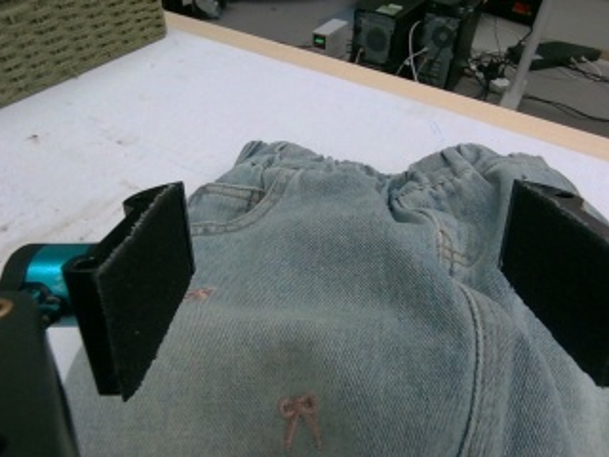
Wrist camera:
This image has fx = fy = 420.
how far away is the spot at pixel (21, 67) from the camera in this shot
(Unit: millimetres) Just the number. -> 386
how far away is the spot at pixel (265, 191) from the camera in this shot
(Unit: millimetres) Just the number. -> 243
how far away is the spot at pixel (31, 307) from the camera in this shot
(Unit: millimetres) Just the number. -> 66
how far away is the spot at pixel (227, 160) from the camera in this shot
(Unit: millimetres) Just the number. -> 334
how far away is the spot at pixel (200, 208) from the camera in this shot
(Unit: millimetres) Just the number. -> 237
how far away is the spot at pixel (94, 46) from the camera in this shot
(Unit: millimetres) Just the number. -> 436
